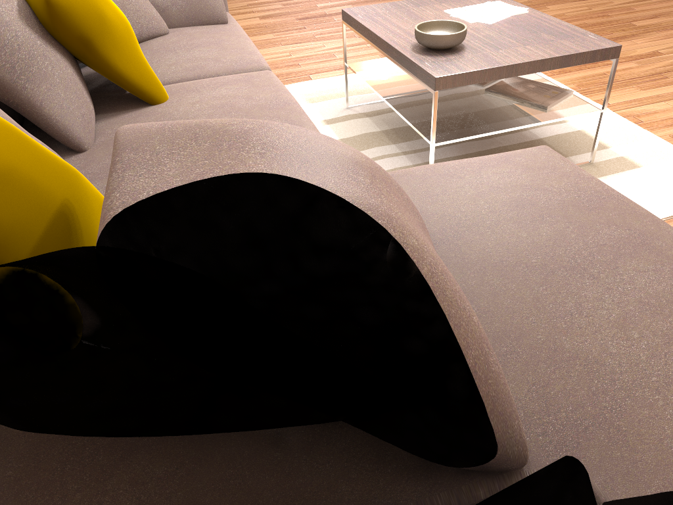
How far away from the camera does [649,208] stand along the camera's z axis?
2429mm

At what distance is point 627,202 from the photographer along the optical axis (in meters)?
1.50

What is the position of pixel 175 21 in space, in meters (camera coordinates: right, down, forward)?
(-0.79, -1.13, 2.85)

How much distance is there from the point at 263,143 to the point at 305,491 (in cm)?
56

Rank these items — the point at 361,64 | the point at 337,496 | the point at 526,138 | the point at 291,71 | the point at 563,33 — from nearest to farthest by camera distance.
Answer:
the point at 337,496 < the point at 563,33 < the point at 526,138 < the point at 361,64 < the point at 291,71

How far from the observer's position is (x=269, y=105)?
6.78 feet

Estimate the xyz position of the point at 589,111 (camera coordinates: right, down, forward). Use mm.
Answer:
(1130, -629, 2600)

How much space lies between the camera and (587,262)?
1.25 metres

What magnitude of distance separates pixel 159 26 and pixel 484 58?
4.90ft

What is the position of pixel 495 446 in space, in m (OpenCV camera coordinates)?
(0.25, 0.31, 0.93)

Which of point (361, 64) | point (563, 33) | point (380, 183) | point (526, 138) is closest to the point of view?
point (380, 183)

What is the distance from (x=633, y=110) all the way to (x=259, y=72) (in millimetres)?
2123

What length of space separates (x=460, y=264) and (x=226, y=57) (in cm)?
172

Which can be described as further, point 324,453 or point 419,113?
point 419,113

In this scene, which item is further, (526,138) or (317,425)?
(526,138)

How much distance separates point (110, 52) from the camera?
197 centimetres

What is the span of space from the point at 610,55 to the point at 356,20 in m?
1.19

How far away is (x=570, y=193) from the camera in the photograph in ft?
4.94

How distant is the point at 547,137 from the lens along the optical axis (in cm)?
299

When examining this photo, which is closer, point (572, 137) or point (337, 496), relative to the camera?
point (337, 496)

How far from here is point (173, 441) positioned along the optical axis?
0.95 meters

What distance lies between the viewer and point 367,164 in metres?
1.11

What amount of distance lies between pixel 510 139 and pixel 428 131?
706 mm
